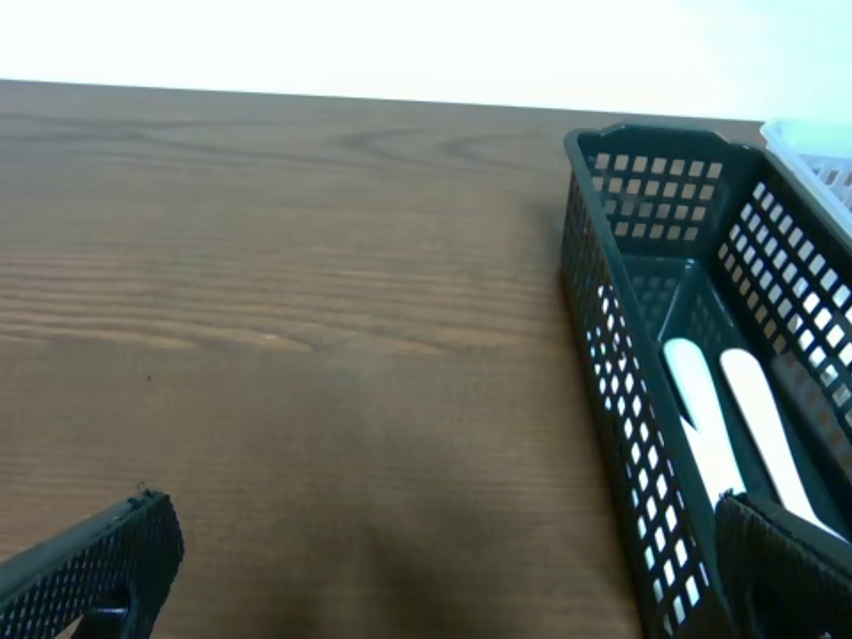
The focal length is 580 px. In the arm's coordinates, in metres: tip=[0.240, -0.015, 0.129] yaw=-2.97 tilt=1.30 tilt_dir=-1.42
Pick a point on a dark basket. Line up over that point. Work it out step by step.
Dark basket: at (707, 258)
Where the gripper would land: below the image
Gap right in the image: about 0.188 m
Gap up in the image: about 0.266 m
Image right, in the arm's axes = (cos(yaw), sin(yaw)) = (cos(-2.97), sin(-2.97)) = (-0.985, -0.171)
Image up, in the arm's axes = (-sin(yaw), cos(yaw)) = (0.171, -0.985)
Move = gap right * image right + gap up * image up = 0.188 * (-0.985, -0.171) + 0.266 * (0.171, -0.985) = (-0.140, -0.294) m
New position = tip + move = (0.240, -0.015) + (-0.140, -0.294) = (0.100, -0.309) m
Distance to move = sqrt((-0.140)^2 + (-0.294)^2) = 0.326 m
Lined up to begin with (within 0.02 m)? 0.326 >= 0.02, so no
